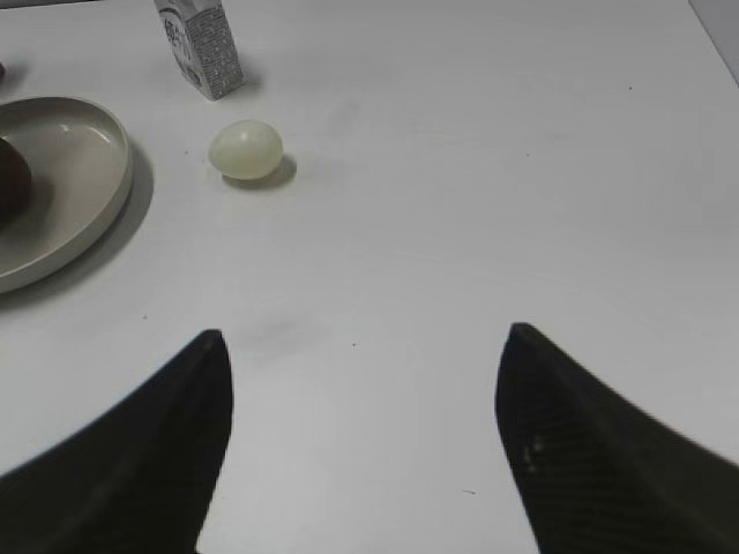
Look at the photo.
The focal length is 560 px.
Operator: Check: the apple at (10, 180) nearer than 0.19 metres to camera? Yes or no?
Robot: No
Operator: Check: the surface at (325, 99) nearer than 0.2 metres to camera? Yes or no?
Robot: No
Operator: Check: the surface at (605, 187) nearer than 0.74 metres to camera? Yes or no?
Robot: Yes
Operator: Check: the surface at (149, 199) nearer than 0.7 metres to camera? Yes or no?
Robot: Yes
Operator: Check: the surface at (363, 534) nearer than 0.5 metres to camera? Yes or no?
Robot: Yes
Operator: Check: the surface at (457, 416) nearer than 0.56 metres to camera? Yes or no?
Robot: Yes
